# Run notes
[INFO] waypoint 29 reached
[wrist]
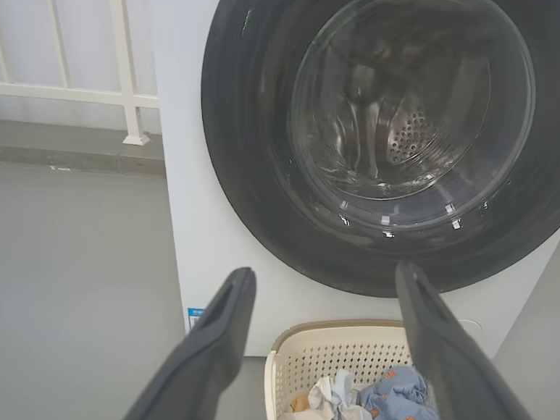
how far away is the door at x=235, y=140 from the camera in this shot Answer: 416 mm.
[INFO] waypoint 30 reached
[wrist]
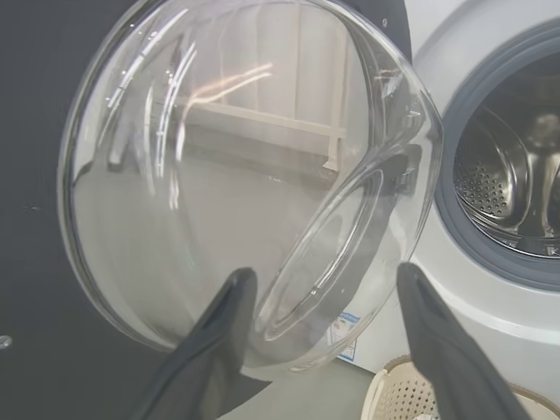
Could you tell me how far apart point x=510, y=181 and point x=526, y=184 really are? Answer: 32 mm.
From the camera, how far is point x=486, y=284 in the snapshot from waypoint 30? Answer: 474 mm.
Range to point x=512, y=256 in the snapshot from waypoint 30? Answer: 453 mm.
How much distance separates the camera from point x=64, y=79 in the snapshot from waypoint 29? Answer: 1238 mm.
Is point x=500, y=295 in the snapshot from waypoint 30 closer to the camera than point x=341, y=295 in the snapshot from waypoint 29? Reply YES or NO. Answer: YES.
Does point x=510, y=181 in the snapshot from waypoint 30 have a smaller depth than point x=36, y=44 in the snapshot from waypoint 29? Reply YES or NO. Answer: YES.
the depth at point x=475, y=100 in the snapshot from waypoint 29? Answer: 421 mm.
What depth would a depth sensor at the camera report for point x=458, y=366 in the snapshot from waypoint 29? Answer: 69 mm.
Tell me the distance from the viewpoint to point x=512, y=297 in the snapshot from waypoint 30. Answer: 462 mm.
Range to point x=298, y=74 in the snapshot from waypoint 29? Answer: 406 mm.
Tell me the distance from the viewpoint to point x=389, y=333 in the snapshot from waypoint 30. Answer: 576 mm.
